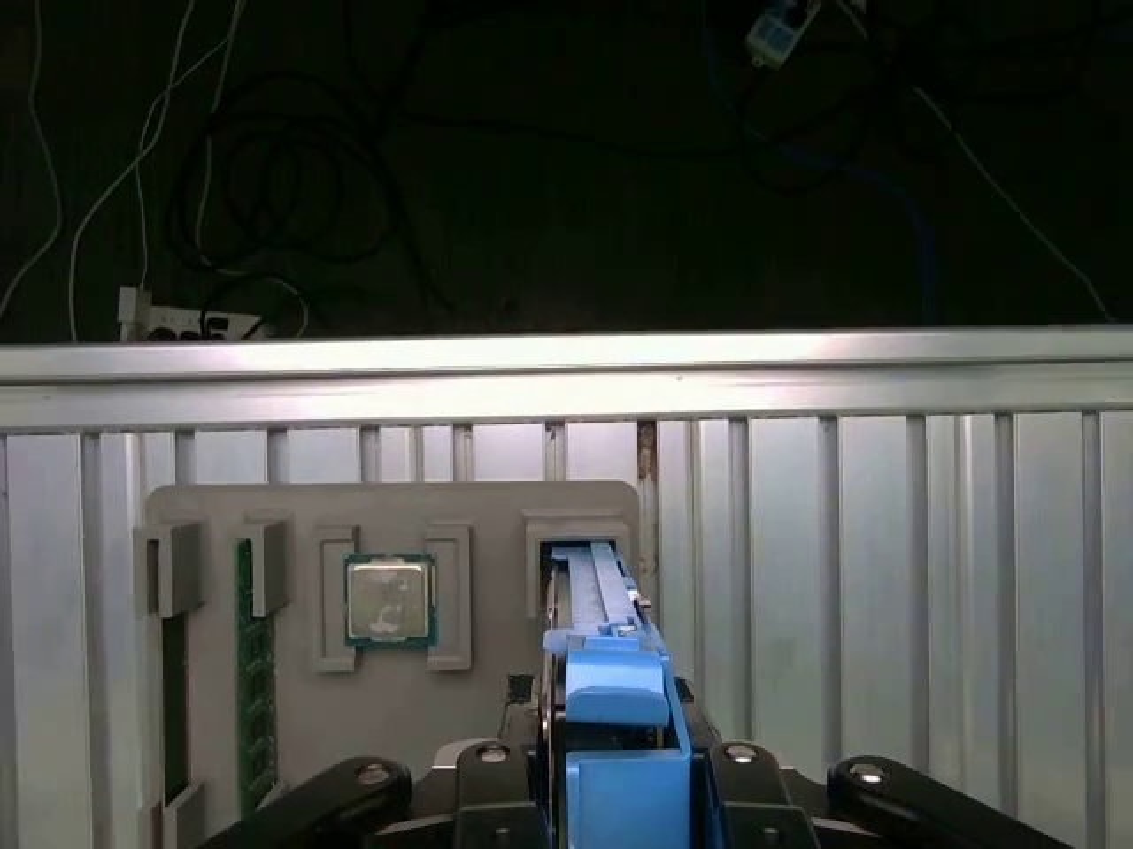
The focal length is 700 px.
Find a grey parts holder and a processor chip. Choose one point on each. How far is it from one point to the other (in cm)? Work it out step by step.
Grey parts holder: pixel (395, 703), depth ≈ 29.1 cm
Processor chip: pixel (386, 584), depth ≈ 28.0 cm
Difference in the image plane ≈ 5.2 cm
Depth difference = 29.1 - 28.0 = 1.1 cm
Straight-line distance = √(difference in the image plane² + depth difference²) = √(5.2² + 1.1²) = 5.3 cm
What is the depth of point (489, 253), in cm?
112.6
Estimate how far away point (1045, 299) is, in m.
1.16
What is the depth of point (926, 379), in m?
0.31
